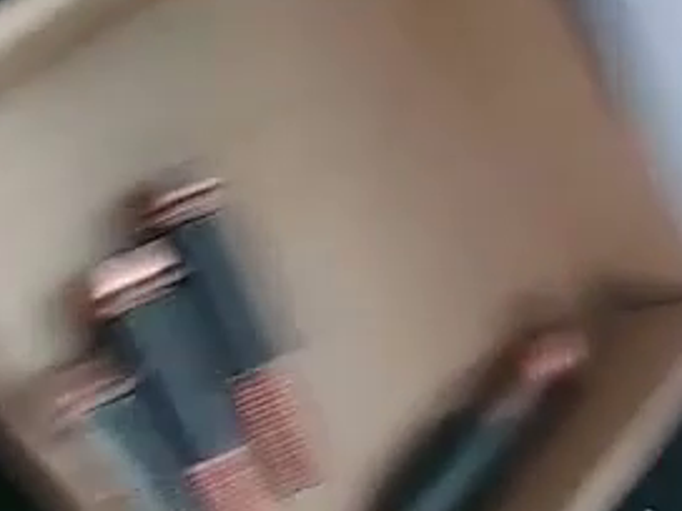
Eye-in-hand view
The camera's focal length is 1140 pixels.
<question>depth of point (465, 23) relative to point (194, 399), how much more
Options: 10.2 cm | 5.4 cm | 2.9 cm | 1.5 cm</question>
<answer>5.4 cm</answer>
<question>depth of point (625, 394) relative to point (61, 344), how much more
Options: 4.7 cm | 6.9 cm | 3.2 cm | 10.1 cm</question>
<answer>4.7 cm</answer>
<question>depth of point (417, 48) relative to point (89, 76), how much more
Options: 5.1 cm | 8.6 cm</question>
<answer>5.1 cm</answer>
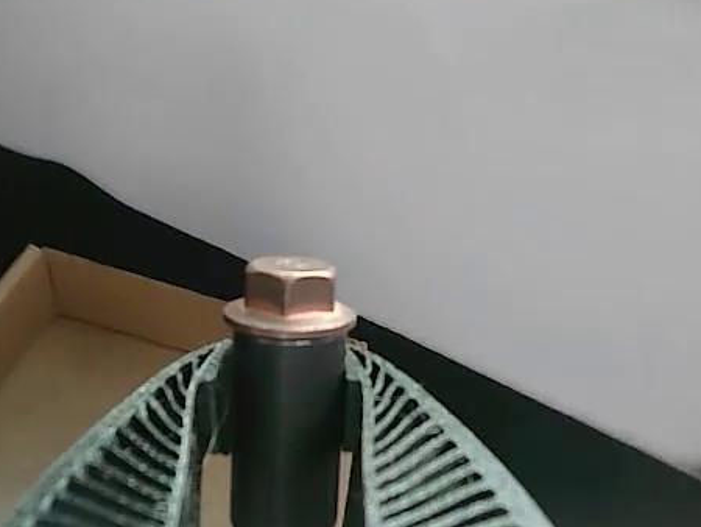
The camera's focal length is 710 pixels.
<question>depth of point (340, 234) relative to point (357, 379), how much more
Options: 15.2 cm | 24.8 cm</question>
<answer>24.8 cm</answer>
